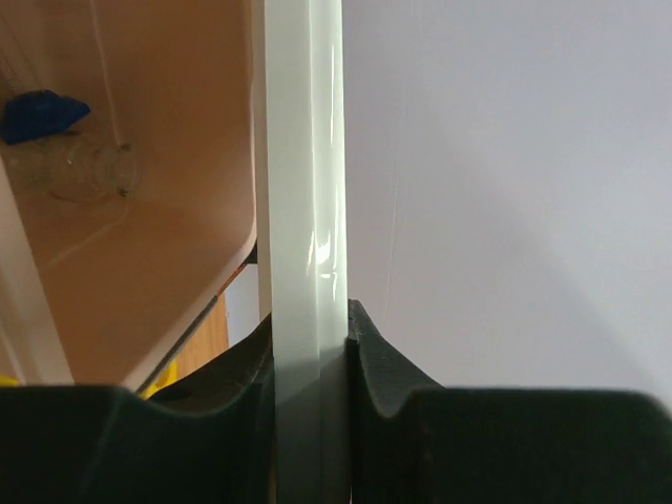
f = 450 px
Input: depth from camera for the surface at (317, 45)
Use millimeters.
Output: 93 millimeters
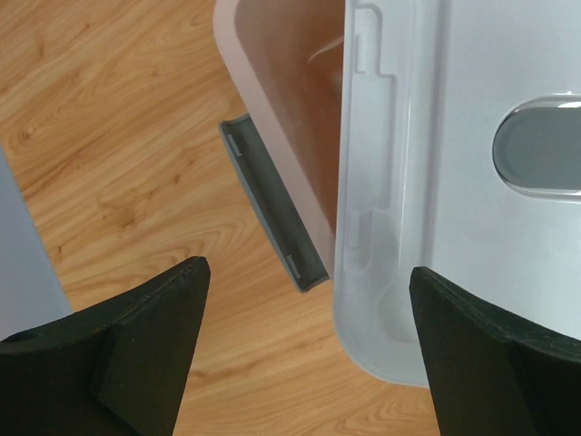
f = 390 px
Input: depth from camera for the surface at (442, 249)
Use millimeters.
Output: 164 millimeters
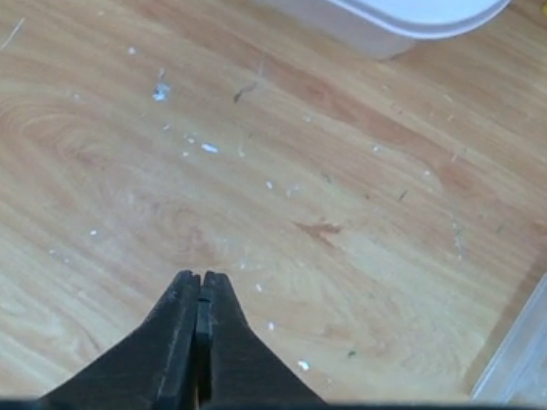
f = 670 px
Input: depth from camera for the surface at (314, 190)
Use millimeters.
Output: 358 millimeters
